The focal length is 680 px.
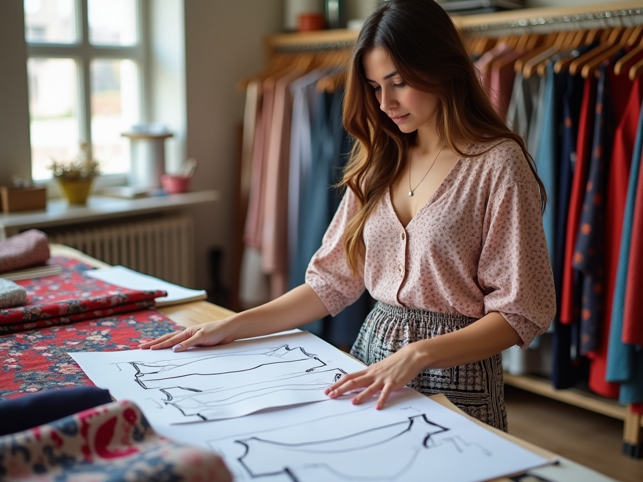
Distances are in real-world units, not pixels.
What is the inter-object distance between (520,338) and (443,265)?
193mm

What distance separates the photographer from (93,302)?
55.7 inches

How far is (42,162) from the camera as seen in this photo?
2949 millimetres

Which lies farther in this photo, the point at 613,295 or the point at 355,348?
the point at 613,295

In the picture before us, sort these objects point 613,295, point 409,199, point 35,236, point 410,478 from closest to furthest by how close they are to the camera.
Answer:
point 410,478 → point 409,199 → point 35,236 → point 613,295

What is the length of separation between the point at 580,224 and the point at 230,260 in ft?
6.16

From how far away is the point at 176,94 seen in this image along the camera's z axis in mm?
3186

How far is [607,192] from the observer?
7.16ft

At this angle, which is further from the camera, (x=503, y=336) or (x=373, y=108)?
(x=373, y=108)

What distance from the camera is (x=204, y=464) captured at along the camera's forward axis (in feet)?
2.38

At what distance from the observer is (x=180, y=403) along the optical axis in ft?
3.29

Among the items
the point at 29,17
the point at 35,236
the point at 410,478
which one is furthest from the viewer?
the point at 29,17

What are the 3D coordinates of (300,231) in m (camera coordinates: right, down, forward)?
(-0.09, -0.04, 3.02)

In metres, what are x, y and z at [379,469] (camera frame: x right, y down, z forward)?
(0.07, 0.28, 0.82)

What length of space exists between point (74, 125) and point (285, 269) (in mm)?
1150

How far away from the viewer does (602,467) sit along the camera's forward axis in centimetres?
226

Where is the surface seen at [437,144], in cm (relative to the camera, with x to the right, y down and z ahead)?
(24, -20, 140)

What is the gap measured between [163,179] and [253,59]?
806 mm

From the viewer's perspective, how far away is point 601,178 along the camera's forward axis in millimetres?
2160

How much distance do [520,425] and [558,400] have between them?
0.27m

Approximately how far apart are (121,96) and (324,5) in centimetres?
106

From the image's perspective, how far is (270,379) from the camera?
1.10 m

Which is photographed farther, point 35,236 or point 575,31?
point 575,31
